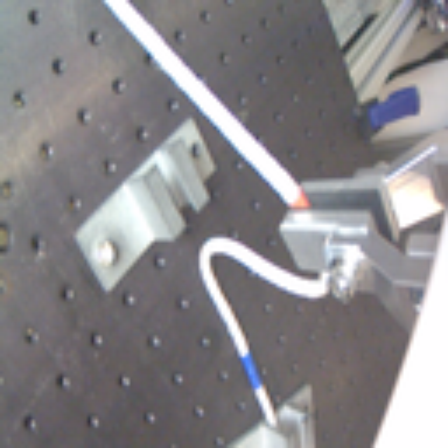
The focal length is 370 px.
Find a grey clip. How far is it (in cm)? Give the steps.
Pixel: (152, 215)
Edge pixels: (92, 268), (208, 151)
Size in pixels = √((208 - 92)² + (268 - 151)²) = 165 px
True size ≈ 8.9 cm
Depth = focal length · true size / size in pixels = 370 · 8.9 / 165 = 20.0 cm
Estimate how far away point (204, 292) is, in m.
0.234
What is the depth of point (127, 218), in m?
0.201
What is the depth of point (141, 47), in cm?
20.9
